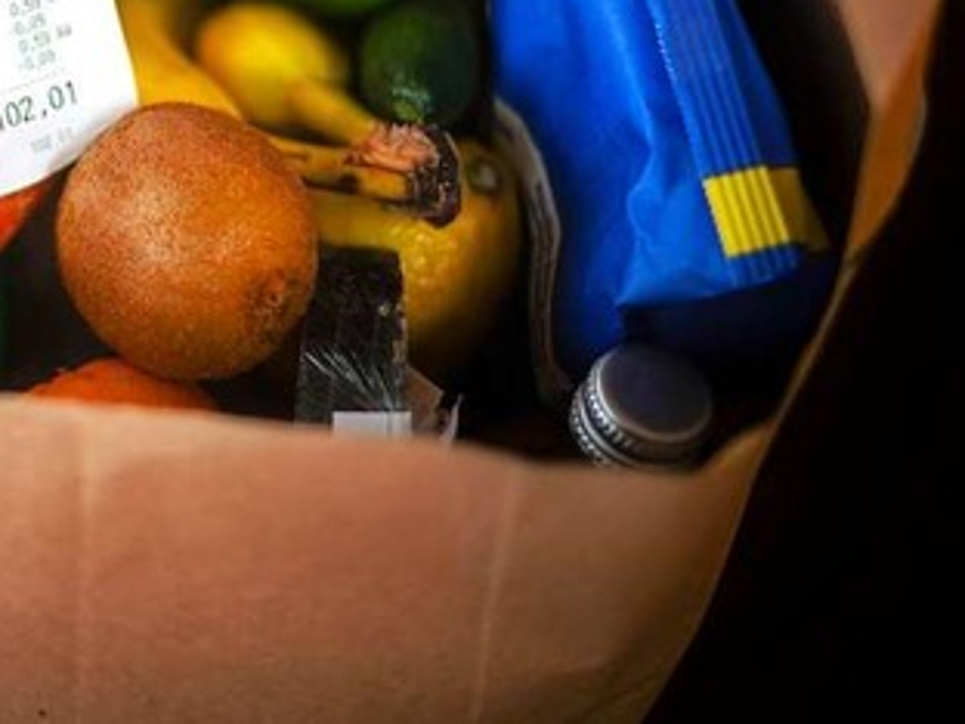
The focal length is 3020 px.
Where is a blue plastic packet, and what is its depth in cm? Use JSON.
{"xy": [651, 134], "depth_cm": 68.3}
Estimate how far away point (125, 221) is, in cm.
67.3
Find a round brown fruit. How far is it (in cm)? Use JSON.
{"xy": [187, 242], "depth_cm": 66.4}
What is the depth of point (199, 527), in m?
0.582
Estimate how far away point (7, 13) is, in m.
0.704
